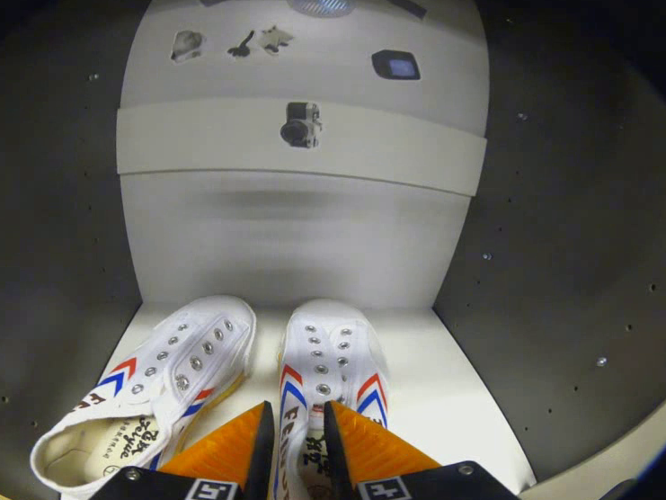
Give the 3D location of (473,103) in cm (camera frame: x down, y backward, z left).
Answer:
(-16.7, -23.0, -13.9)

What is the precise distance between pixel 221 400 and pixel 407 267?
0.226 m

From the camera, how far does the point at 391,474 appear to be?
0.070 metres

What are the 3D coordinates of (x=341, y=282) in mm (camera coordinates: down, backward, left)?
(38, -296, -9)

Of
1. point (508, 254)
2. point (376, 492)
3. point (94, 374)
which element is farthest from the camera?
point (508, 254)

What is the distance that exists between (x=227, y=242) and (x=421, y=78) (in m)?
0.250

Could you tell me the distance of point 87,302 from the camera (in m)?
0.163

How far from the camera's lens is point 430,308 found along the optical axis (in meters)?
0.329

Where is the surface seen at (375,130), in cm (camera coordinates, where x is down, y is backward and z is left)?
(-11.7, -23.1, -3.8)

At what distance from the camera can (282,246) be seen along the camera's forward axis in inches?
10.52

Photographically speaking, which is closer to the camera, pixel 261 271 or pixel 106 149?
pixel 106 149

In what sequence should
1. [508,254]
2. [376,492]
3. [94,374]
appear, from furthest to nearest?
[508,254], [94,374], [376,492]

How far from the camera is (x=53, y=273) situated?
124mm

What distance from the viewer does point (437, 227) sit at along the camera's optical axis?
0.926 feet

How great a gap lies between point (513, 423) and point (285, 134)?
1.071 ft

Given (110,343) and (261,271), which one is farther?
(261,271)

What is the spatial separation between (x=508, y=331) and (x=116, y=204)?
361 millimetres

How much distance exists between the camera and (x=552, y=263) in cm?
17.1

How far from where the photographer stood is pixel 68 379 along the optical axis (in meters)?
0.119

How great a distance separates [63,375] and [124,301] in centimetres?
11.9

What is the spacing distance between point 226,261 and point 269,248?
0.044 meters

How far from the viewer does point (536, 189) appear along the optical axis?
0.188 meters

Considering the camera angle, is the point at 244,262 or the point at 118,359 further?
the point at 244,262
